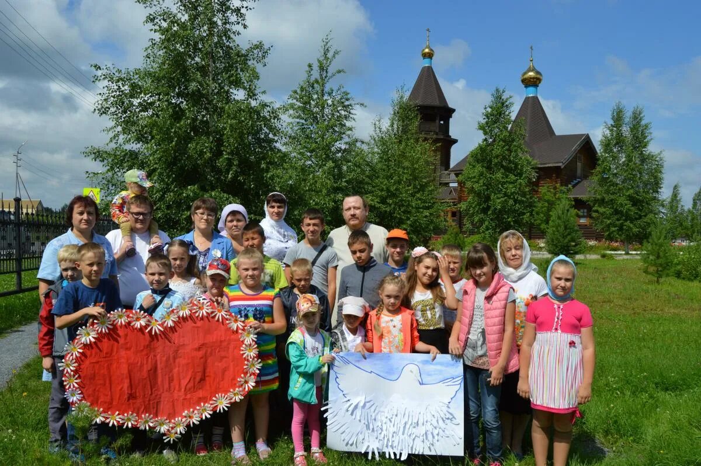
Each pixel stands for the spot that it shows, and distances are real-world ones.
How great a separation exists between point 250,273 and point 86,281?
1.22 meters

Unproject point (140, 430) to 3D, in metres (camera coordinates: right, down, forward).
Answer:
(-1.66, 1.56, 4.25)

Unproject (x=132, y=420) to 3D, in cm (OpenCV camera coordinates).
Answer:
(-162, 139, 397)

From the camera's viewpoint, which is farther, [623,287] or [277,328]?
[623,287]

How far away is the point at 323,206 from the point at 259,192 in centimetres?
266

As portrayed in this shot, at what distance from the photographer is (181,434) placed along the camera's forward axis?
14.9 ft

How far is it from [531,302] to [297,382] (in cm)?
189

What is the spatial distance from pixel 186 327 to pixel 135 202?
4.63ft

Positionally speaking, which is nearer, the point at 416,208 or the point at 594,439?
the point at 594,439

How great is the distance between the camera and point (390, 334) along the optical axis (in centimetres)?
427

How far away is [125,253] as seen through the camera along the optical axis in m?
4.77

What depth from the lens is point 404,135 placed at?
30469 mm

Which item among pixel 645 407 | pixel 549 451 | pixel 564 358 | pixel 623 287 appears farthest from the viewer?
pixel 623 287

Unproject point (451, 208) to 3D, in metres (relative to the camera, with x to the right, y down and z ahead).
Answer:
(8.03, -1.92, 42.50)

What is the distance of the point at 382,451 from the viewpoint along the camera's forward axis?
4.07 m

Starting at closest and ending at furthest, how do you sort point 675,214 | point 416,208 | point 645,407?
1. point 645,407
2. point 416,208
3. point 675,214

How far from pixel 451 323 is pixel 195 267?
227 cm

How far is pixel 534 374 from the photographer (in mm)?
3818

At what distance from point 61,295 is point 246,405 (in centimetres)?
165

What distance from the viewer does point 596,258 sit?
1219 inches

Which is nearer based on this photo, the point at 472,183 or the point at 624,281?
the point at 624,281

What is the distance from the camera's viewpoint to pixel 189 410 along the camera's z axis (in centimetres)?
409

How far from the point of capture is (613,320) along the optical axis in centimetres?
1111
